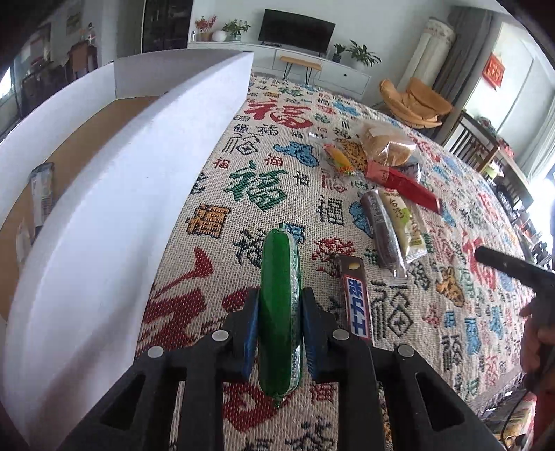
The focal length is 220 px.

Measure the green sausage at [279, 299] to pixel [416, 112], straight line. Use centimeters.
227.2

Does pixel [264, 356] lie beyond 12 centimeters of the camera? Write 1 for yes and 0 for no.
0

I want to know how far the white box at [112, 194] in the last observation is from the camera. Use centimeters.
7.5

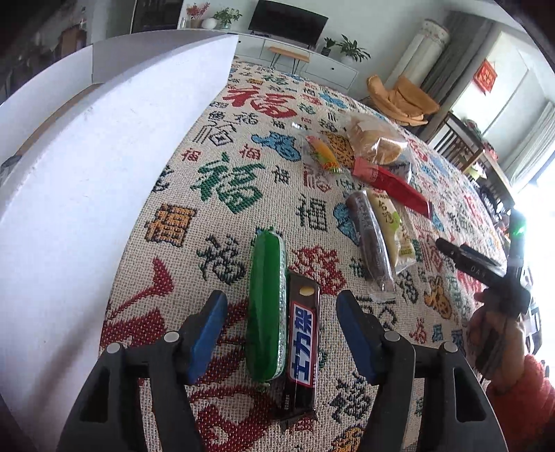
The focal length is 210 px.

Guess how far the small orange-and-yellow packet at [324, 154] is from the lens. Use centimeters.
22.1

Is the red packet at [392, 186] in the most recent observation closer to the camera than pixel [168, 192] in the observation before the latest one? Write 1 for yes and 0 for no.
0

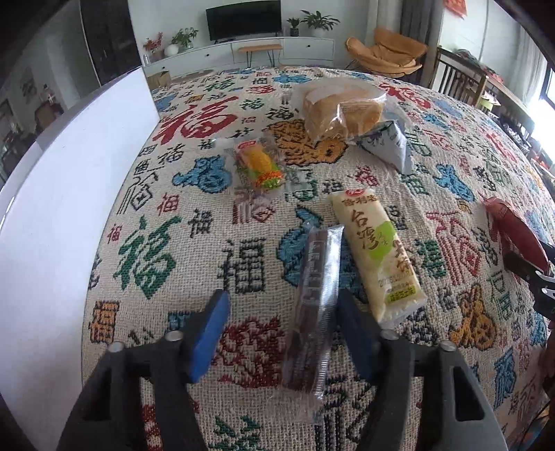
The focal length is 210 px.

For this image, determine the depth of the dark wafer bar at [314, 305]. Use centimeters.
10.5

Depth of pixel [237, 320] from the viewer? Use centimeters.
11.7

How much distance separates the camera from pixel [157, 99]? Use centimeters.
32.3

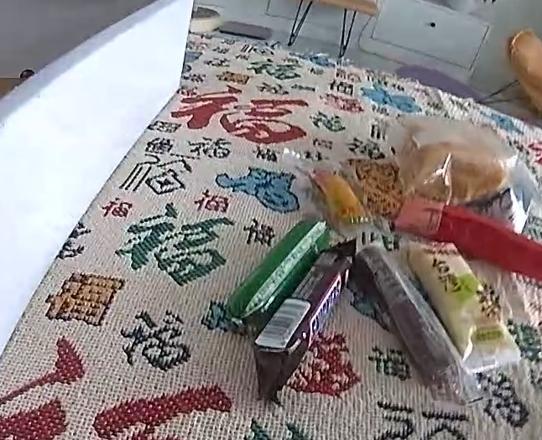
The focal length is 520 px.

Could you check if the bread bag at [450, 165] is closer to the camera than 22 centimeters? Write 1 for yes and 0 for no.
0

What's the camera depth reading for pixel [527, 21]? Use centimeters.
262.0

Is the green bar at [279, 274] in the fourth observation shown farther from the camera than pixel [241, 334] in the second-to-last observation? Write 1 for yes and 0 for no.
1

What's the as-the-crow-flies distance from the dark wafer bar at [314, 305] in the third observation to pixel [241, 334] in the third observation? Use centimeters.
4.6

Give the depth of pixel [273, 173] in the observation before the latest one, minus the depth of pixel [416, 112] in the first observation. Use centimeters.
-139.5

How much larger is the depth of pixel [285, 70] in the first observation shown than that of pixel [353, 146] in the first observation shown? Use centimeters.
178.6

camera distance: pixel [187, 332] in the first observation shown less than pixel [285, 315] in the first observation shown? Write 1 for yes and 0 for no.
0

